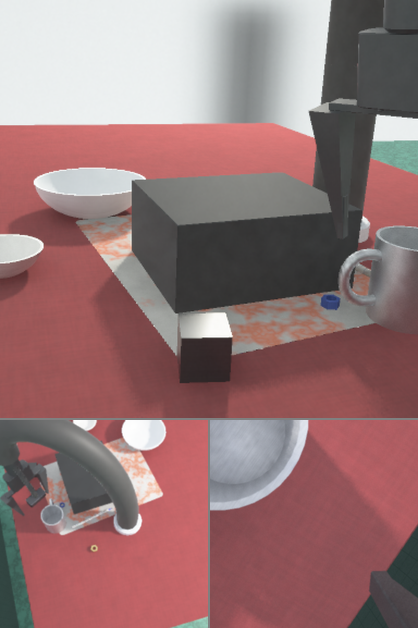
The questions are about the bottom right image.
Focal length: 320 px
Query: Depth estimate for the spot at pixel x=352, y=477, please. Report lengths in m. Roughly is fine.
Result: 0.21 metres
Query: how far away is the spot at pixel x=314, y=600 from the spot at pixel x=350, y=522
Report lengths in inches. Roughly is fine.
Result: 2 inches
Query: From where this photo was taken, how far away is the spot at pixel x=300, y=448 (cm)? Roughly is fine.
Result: 12 centimetres
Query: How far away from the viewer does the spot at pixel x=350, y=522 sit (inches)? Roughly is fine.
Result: 8 inches
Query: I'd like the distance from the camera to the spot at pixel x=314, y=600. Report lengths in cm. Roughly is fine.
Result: 22 centimetres
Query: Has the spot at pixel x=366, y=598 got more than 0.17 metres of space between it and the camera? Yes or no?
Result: yes
